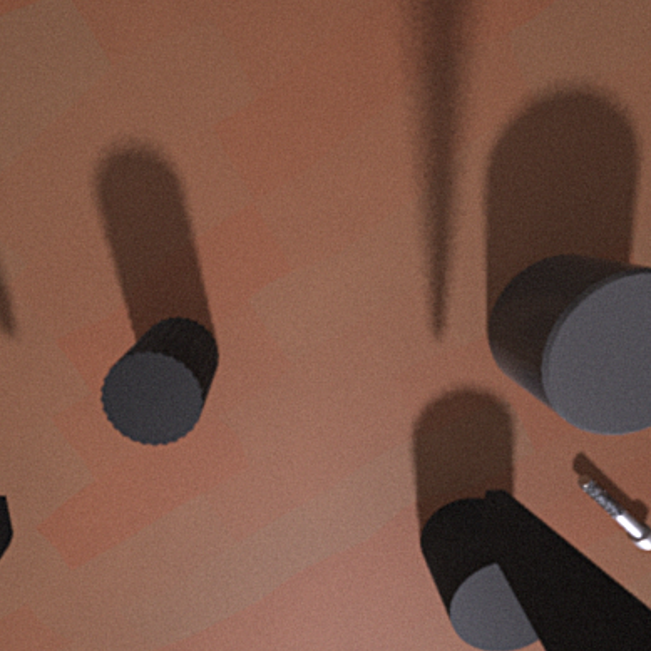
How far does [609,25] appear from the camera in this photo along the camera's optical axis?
0.110 metres

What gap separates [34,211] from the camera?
106mm

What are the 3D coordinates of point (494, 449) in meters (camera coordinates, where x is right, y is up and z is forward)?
(0.045, -0.033, 0.133)

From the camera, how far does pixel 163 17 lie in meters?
0.100

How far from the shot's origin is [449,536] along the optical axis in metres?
0.125

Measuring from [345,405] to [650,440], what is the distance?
0.083m

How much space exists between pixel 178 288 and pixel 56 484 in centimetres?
6.4

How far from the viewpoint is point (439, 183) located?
11.4cm

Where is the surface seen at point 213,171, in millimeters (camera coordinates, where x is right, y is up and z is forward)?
(-25, 34, 108)

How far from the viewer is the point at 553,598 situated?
7.9 centimetres

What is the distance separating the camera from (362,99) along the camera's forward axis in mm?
108

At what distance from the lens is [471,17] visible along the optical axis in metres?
0.107

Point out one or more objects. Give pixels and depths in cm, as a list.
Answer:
- bolt [620, 514]: 13.6 cm
- cap [161, 382]: 8.9 cm
- cylinder [604, 340]: 9.8 cm
